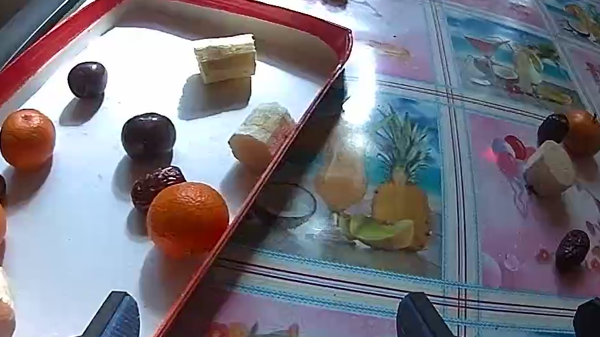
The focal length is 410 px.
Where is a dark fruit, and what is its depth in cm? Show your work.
Pixel: (147, 137)
Edges: (146, 113), (150, 157)
Apparent span = √((150 − 146)² + (157 − 113)²) = 44 px
True span ≈ 2.4 cm
Depth = focal length × true span / apparent span = 410 × 2.4 / 44 = 22.4 cm
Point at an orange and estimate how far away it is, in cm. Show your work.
Pixel: (188, 215)
Edges: (147, 228), (227, 209)
Apparent span = √((227 − 147)² + (228 − 209)²) = 82 px
True span ≈ 3.5 cm
Depth = focal length × true span / apparent span = 410 × 3.5 / 82 = 17.5 cm
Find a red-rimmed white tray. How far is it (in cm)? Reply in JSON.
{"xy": [76, 243], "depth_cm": 19.3}
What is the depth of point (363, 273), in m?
0.188
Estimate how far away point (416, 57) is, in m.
0.284
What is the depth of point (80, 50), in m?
0.286
